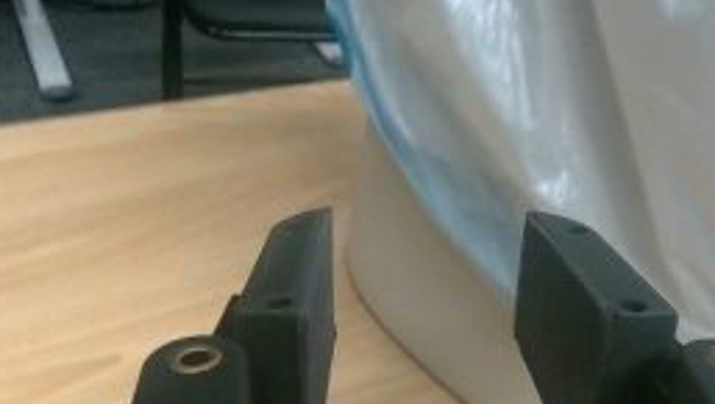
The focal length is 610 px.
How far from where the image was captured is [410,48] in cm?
19.8

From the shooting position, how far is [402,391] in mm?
285

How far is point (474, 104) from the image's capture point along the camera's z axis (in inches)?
7.03

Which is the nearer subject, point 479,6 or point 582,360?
point 582,360

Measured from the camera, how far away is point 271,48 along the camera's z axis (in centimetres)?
163.5

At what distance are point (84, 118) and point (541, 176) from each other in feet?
1.078

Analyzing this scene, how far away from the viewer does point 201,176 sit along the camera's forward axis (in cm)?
37.9

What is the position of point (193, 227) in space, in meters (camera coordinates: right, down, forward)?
(-0.092, 0.015, 0.344)

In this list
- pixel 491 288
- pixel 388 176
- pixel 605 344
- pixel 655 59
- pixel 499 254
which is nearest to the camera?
pixel 605 344

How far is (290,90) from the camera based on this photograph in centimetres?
47.2

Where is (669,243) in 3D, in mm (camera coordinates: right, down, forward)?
(91, 12, 172)

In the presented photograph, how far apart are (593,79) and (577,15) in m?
0.017

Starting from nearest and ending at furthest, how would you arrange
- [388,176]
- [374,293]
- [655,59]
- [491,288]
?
1. [655,59]
2. [491,288]
3. [388,176]
4. [374,293]

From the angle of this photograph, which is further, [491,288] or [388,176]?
[388,176]

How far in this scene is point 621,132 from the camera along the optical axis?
16.7cm

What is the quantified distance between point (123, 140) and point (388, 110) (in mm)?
232

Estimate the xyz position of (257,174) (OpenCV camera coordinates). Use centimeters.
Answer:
(-6.3, -1.7, 38.9)

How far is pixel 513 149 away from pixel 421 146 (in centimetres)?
4.7

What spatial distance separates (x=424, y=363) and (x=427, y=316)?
0.030 metres

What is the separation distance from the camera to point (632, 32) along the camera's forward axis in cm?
15.1

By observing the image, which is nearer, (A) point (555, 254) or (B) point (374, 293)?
(A) point (555, 254)

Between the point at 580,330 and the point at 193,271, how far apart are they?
26.6 cm

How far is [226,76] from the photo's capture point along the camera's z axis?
4.897 feet
